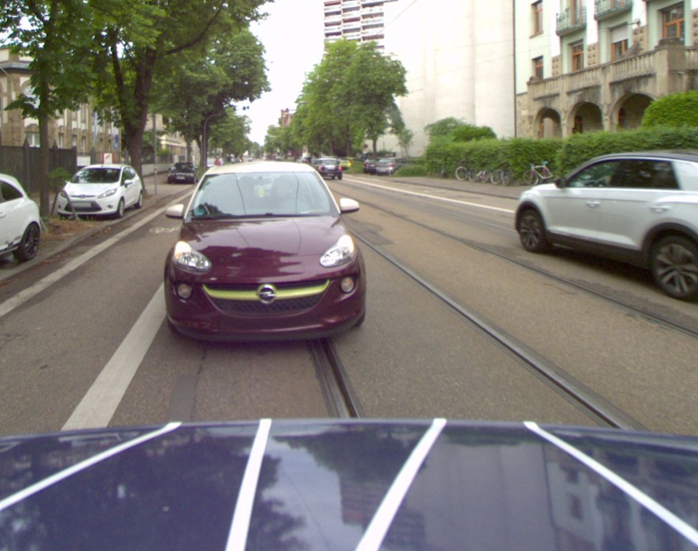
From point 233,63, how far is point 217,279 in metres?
47.6

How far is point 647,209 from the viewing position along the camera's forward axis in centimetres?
612

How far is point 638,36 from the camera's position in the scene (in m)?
23.2

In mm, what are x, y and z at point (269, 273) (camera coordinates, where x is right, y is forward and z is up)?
(-632, 3988, 19)

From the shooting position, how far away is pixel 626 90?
2221 cm

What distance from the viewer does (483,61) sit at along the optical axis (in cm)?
3982

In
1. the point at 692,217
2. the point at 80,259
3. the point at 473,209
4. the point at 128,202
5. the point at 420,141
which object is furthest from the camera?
the point at 420,141

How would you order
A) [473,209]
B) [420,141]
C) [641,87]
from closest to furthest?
[473,209]
[641,87]
[420,141]

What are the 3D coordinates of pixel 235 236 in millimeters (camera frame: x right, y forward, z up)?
(-1041, 4569, 343)

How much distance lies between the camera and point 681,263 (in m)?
5.69

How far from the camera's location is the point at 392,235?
424 inches

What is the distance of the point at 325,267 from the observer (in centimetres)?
414

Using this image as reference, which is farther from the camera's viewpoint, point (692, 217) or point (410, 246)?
point (410, 246)

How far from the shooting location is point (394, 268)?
25.5 feet

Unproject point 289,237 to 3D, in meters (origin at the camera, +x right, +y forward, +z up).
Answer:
(-0.53, 4.44, 0.32)

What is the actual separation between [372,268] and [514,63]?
3176cm

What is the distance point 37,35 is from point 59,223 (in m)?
4.17

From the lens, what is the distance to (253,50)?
4021 cm

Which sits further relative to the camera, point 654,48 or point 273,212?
point 654,48

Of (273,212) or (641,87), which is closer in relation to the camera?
(273,212)

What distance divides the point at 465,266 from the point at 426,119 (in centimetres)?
4908

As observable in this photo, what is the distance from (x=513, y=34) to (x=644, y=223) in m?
38.4

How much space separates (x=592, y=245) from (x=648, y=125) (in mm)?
12937
